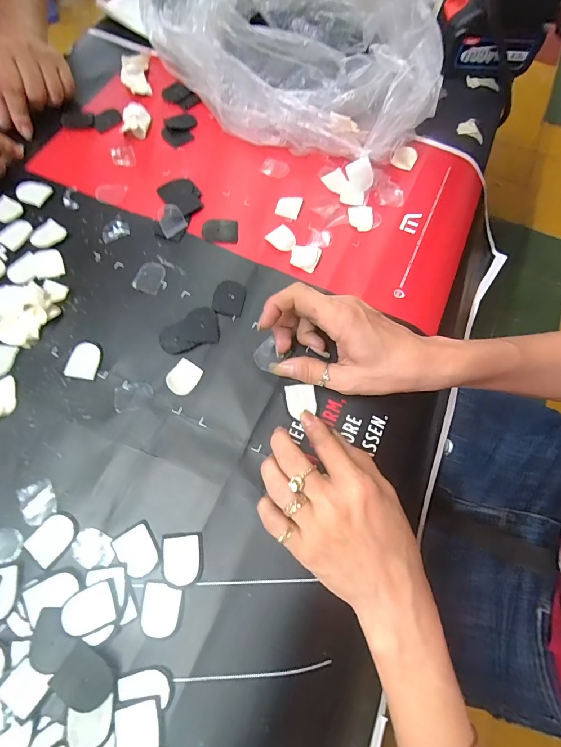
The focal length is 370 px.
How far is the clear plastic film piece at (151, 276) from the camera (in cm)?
33.7
